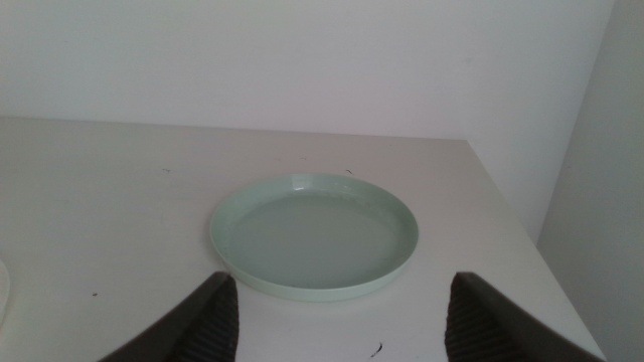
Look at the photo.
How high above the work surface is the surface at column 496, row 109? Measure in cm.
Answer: 4.7 centimeters
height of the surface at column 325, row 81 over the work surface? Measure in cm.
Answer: 7.4 centimeters
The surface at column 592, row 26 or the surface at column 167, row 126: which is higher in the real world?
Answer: the surface at column 592, row 26
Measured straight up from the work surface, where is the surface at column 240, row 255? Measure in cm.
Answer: 0.0 centimeters
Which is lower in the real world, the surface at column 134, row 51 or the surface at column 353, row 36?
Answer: the surface at column 134, row 51
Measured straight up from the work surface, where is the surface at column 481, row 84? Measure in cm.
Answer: 8.2 centimeters
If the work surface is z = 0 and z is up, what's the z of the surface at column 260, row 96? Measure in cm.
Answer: 4.8 centimeters
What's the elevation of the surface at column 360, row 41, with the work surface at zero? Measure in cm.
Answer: 13.0 centimeters
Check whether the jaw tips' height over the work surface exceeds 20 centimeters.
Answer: no
